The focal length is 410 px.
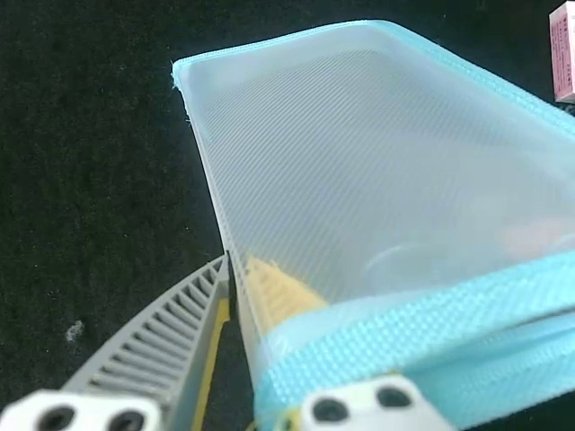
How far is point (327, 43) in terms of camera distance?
0.751 ft

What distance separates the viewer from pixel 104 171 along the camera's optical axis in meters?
0.216

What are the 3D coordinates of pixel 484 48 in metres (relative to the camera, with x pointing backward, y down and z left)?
(-0.235, -0.093, -0.119)

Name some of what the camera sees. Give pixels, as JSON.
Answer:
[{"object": "pouch", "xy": [377, 180]}]

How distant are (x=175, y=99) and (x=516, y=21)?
7.85 inches

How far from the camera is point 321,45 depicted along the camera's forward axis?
0.750 feet

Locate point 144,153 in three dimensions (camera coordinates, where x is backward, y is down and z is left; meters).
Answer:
(-0.218, -0.030, 0.071)

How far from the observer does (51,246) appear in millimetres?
210

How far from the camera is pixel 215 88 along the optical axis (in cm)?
22.2

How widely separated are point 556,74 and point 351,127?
0.126m

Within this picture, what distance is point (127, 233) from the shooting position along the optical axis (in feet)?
0.700

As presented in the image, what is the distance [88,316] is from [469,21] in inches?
10.32

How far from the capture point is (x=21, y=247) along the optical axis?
0.210 metres

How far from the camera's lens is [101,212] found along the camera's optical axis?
0.214 metres

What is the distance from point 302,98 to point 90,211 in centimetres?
12.7
